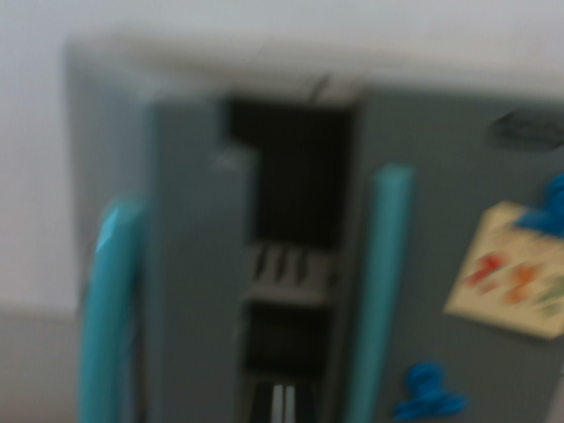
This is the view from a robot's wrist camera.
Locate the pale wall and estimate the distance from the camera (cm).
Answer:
[35, 159], 51.8 cm
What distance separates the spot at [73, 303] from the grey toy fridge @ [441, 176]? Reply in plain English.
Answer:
Roughly 46.2 cm.
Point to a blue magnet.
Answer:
[551, 207]
